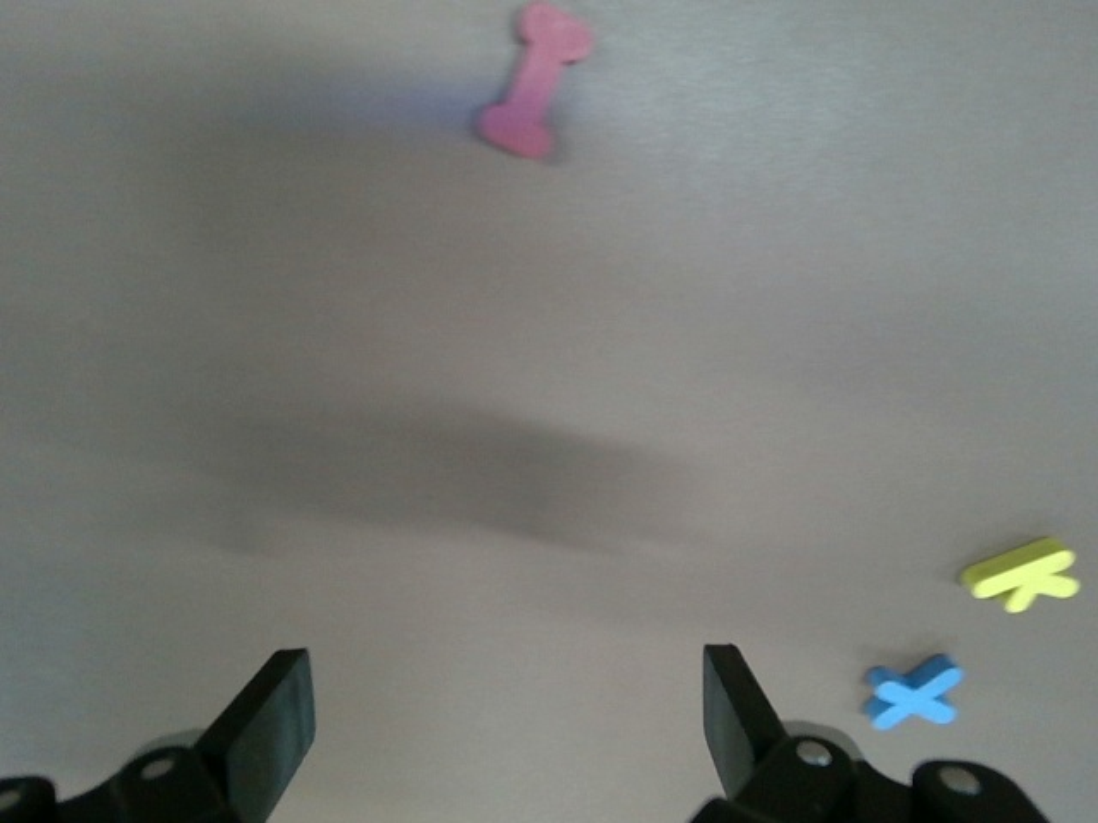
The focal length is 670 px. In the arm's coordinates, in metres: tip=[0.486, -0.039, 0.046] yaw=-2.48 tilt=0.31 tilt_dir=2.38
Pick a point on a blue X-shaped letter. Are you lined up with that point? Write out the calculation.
Blue X-shaped letter: pixel (913, 691)
Where the gripper would land: (509, 533)
Gap right in the picture ≈ 0.147 m
Gap up in the picture ≈ -0.072 m
Picture right, in the arm's axes = (cos(yaw), sin(yaw)) = (cos(-2.48), sin(-2.48)) = (-0.789, -0.614)
Picture up, in the arm's axes = (-sin(yaw), cos(yaw)) = (0.614, -0.789)
Move = gap right * picture right + gap up * picture up = 0.147 * (-0.789, -0.614) + (-0.072) * (0.614, -0.789) = (-0.160, -0.033) m
Goal = tip + move = (0.486, -0.039) + (-0.160, -0.033) = (0.326, -0.072) m
Distance to move = sqrt((-0.160)^2 + (-0.033)^2) = 0.163 m
Lined up (within 0.02 m)? 0.163 >= 0.02, so no
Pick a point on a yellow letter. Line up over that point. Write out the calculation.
Yellow letter: pixel (1021, 575)
Where the gripper would land: (509, 533)
Gap right in the picture ≈ 0.172 m
Gap up in the picture ≈ -0.020 m
Picture right, in the arm's axes = (cos(yaw), sin(yaw)) = (cos(-2.48), sin(-2.48)) = (-0.789, -0.614)
Picture up, in the arm's axes = (-sin(yaw), cos(yaw)) = (0.614, -0.789)
Move = gap right * picture right + gap up * picture up = 0.172 * (-0.789, -0.614) + (-0.020) * (0.614, -0.789) = (-0.148, -0.090) m
Goal = tip + move = (0.486, -0.039) + (-0.148, -0.090) = (0.338, -0.129) m
Distance to move = sqrt((-0.148)^2 + (-0.090)^2) = 0.173 m
Lined up before the move (within 0.02 m)? 0.173 >= 0.02, so no
